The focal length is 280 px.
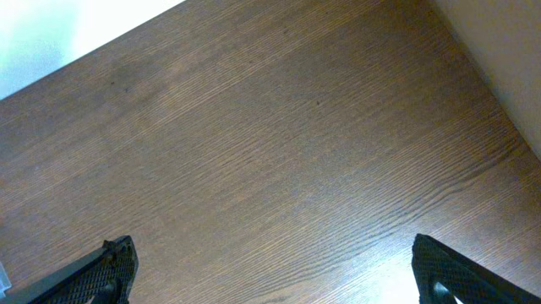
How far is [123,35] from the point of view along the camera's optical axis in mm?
392

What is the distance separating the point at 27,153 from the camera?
0.37 m

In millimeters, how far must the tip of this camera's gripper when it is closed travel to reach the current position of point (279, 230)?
262

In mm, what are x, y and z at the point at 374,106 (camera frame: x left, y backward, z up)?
(-141, -365, 59)

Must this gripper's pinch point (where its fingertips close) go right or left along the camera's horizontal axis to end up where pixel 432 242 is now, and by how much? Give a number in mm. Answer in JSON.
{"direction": "right", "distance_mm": 52}

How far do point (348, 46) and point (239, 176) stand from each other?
232 millimetres

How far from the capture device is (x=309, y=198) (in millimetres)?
352

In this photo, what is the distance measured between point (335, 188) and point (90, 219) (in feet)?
1.06

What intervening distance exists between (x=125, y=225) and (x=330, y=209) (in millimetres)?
266

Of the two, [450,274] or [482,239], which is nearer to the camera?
[450,274]

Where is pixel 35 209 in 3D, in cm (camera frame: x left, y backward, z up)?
(31.2, -36.3, -7.9)

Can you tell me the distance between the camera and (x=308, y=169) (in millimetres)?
357

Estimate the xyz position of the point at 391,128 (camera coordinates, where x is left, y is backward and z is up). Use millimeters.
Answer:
(-163, -360, 29)

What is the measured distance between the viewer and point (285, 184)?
0.35 metres

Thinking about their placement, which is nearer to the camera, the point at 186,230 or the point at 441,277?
the point at 441,277

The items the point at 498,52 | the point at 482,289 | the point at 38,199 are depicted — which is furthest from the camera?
the point at 38,199

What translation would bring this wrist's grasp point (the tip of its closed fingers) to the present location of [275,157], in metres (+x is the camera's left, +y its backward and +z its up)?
(-0.011, -0.266, 0.026)

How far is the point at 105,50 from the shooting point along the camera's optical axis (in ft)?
1.28

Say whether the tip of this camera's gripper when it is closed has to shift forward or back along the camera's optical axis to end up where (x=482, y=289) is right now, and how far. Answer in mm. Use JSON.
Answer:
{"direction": "back", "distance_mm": 30}

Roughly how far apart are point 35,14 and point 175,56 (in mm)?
153

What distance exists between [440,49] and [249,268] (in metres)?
0.39

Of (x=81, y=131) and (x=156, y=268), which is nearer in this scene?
(x=156, y=268)

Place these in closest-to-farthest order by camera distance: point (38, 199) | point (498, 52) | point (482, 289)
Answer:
1. point (482, 289)
2. point (498, 52)
3. point (38, 199)

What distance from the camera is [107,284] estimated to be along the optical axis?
8.0cm

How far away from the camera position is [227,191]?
1.171 feet

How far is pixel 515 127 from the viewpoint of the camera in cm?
35.4

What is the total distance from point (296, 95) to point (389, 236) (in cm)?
21.6
